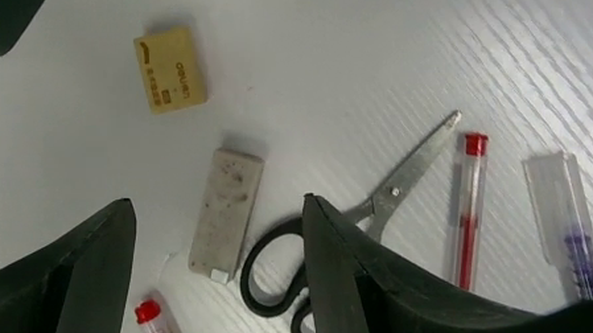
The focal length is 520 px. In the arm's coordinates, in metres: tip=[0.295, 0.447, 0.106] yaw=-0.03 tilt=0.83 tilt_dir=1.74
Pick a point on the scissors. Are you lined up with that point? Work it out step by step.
Scissors: at (379, 208)
Spot straight below the gripper: (259, 176)
Error right in the picture ≈ 0.048 m
Error up in the picture ≈ -0.014 m
Picture right, in the arm's axes = (cos(yaw), sin(yaw)) = (cos(-0.03), sin(-0.03)) = (1.000, -0.030)
Picture up, in the arm's axes = (-sin(yaw), cos(yaw)) = (0.030, 1.000)
Move = error right · picture right + error up · picture up = 0.048 · (1.000, -0.030) + (-0.014) · (0.030, 1.000) = (0.048, -0.015) m
New position = tip + move = (0.295, 0.447) + (0.048, -0.015) = (0.343, 0.432) m
Length of the move = √(0.048² + (-0.015)²) = 0.050 m
Lined up (within 0.02 m)? 0.050 ≥ 0.02, so no
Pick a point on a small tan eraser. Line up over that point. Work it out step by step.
Small tan eraser: at (173, 79)
Spot straight below the gripper: (259, 176)
Error right in the picture ≈ -0.033 m
Error up in the picture ≈ 0.039 m
Picture right, in the arm's axes = (cos(yaw), sin(yaw)) = (cos(-0.03), sin(-0.03)) = (1.000, -0.030)
Picture up, in the arm's axes = (-sin(yaw), cos(yaw)) = (0.030, 1.000)
Move = error right · picture right + error up · picture up = -0.033 · (1.000, -0.030) + 0.039 · (0.030, 1.000) = (-0.032, 0.040) m
New position = tip + move = (0.295, 0.447) + (-0.032, 0.040) = (0.263, 0.487) m
Length of the move = √((-0.032)² + 0.040²) = 0.051 m
Lined up already (within 0.02 m)? 0.051 ≥ 0.02, so no
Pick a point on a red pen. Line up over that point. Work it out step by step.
Red pen: at (473, 179)
Spot straight below the gripper: (259, 176)
Error right in the picture ≈ 0.083 m
Error up in the picture ≈ -0.001 m
Picture right, in the arm's axes = (cos(yaw), sin(yaw)) = (cos(-0.03), sin(-0.03)) = (1.000, -0.030)
Picture up, in the arm's axes = (-sin(yaw), cos(yaw)) = (0.030, 1.000)
Move = error right · picture right + error up · picture up = 0.083 · (1.000, -0.030) + (-0.001) · (0.030, 1.000) = (0.083, -0.003) m
New position = tip + move = (0.295, 0.447) + (0.083, -0.003) = (0.378, 0.444) m
Length of the move = √(0.083² + (-0.003)²) = 0.083 m
Lined up already (within 0.02 m)? 0.083 ≥ 0.02, so no
